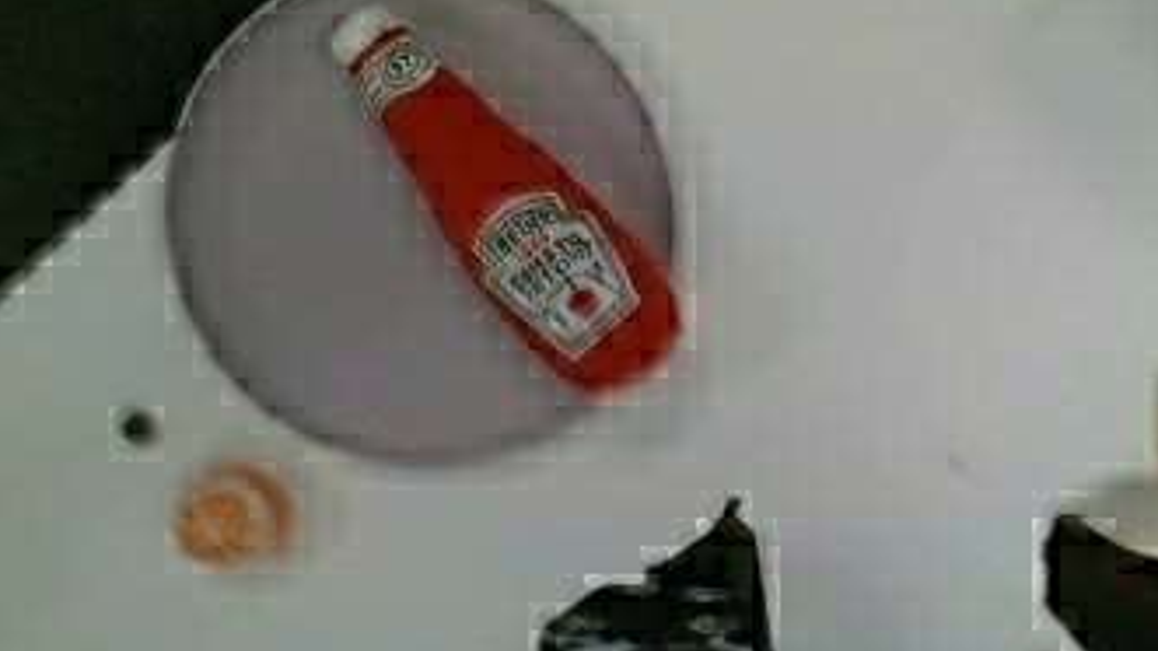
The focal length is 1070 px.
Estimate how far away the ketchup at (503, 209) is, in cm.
50.8
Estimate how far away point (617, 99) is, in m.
0.550
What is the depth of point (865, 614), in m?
0.554
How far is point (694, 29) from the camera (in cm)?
55.1
